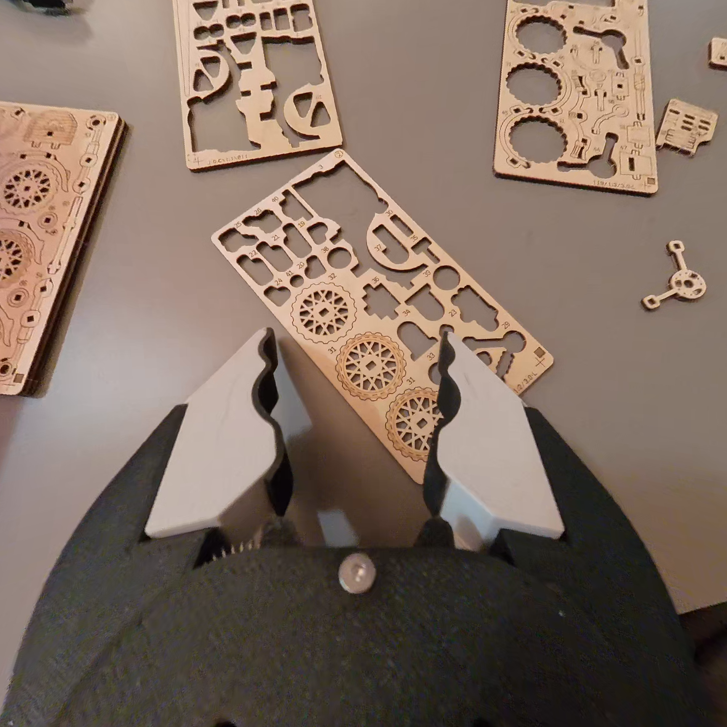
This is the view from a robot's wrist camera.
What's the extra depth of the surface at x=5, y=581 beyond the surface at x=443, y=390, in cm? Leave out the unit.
2.2
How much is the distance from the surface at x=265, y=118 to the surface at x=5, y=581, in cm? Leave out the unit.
26.3
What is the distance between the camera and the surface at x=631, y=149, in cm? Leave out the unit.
17.6
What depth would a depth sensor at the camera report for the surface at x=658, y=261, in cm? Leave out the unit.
16.4
